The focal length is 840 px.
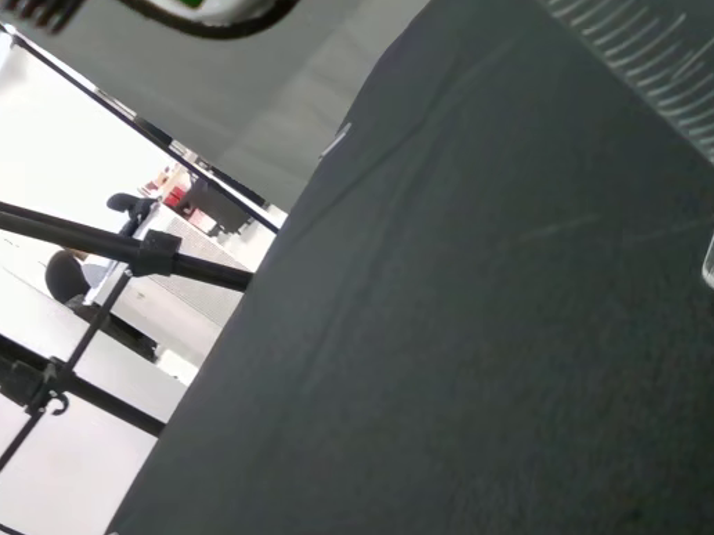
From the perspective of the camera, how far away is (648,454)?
0.171 meters

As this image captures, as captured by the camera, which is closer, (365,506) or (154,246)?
(365,506)

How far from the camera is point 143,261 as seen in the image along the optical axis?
0.703m

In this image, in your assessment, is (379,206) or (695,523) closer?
(695,523)

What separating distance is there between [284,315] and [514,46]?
20.3cm

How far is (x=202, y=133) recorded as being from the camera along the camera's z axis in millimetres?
1331

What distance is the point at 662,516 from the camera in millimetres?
157

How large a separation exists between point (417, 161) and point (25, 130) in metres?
5.810

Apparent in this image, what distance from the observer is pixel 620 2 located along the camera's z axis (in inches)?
5.63

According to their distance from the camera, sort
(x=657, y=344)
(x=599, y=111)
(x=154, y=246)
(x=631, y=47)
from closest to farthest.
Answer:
1. (x=631, y=47)
2. (x=657, y=344)
3. (x=599, y=111)
4. (x=154, y=246)

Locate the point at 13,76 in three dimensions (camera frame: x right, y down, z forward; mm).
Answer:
(-2295, -1278, 5719)

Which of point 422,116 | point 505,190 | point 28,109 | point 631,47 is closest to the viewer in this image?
point 631,47

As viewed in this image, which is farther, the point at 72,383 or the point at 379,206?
the point at 72,383

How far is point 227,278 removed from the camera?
71.8 cm

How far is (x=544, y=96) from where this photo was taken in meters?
0.363

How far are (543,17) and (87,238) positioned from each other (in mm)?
422

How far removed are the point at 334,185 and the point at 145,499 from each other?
26.4cm

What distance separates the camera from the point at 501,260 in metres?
0.291

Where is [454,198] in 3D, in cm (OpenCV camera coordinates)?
(4.4, -3.1, 37.9)

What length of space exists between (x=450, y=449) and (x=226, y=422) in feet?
0.815

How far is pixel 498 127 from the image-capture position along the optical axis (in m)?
0.389

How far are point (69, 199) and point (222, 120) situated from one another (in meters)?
4.855

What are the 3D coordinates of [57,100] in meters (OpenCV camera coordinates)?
(-2.012, -1.127, 5.741)
